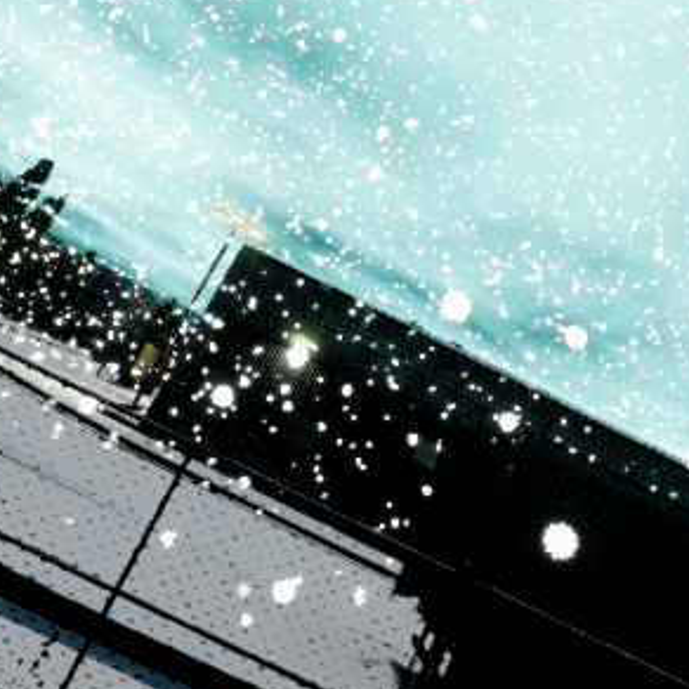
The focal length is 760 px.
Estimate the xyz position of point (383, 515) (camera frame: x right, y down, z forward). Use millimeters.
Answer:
(1620, 6192, 29477)

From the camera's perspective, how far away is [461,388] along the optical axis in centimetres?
3032

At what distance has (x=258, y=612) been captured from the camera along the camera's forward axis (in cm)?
1138

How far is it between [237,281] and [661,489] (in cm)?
1883

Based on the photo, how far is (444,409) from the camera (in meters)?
30.0

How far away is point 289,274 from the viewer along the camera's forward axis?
99.1 feet

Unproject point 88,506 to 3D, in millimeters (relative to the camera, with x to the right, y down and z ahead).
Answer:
(-3911, 2410, 12775)

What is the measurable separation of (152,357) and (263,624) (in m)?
48.3

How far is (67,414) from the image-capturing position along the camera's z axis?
25877 millimetres

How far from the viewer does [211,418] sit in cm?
2958

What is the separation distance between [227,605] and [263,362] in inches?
752

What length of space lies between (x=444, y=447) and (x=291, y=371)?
6595mm

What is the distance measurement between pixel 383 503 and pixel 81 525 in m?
19.2

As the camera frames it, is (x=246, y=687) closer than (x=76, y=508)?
Yes

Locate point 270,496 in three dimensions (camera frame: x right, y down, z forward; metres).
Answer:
(-2.55, 5.37, 29.30)

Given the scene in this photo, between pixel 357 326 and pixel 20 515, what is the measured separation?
20.7 metres

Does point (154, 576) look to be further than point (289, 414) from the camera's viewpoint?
No

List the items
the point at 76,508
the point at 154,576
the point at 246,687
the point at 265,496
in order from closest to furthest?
the point at 246,687, the point at 154,576, the point at 76,508, the point at 265,496

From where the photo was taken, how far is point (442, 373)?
99.5ft

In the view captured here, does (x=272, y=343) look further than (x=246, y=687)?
Yes

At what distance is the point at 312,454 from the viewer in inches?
1169

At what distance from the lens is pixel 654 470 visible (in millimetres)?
28602

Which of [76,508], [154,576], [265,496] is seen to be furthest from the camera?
[265,496]
